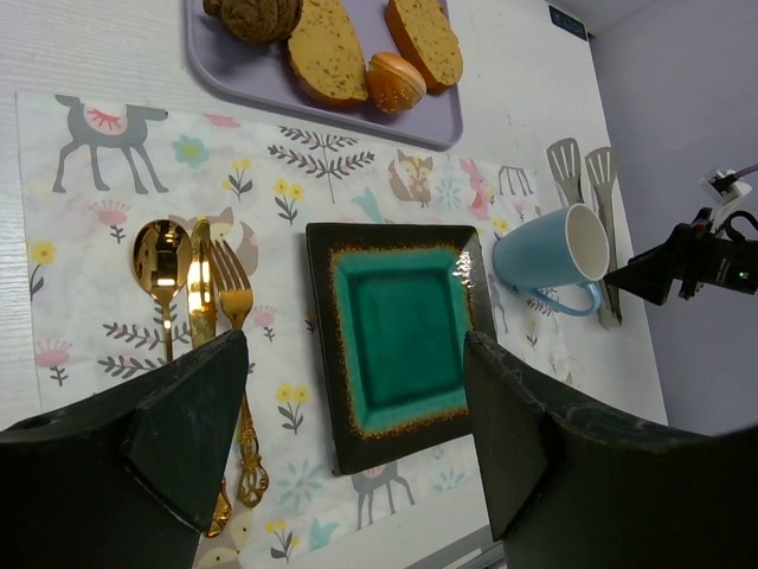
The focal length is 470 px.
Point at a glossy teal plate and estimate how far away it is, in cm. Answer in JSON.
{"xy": [400, 289], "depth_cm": 44.4}
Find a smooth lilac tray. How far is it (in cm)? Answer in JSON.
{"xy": [249, 71], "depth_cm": 39.5}
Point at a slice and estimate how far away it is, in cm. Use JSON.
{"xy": [327, 62], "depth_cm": 41.6}
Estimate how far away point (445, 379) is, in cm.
45.8
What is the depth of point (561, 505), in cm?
7.5
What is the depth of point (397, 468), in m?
0.419
